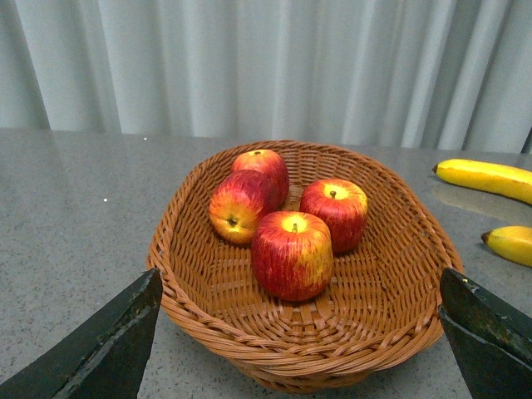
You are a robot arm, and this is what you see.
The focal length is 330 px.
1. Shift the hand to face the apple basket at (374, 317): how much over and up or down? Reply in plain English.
Relative to where the gripper currently aims, the apple basket lies 78 millimetres right and 140 millimetres down.
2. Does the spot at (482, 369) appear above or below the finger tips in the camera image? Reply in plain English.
In the camera image, the spot at (482, 369) is below the finger tips.
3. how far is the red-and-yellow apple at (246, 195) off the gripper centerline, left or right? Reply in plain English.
Measured left/right from the fingertips, the red-and-yellow apple at (246, 195) sits 26 millimetres left.
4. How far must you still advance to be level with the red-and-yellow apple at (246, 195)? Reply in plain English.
The remaining forward travel before the fingers are even with the red-and-yellow apple at (246, 195) is 194 millimetres.
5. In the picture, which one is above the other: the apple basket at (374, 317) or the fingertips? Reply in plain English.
The fingertips appear above the apple basket at (374, 317) in the picture.
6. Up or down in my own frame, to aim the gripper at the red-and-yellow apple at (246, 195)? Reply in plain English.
To aim directly at the red-and-yellow apple at (246, 195), the end effector must shift, in its own frame, down.
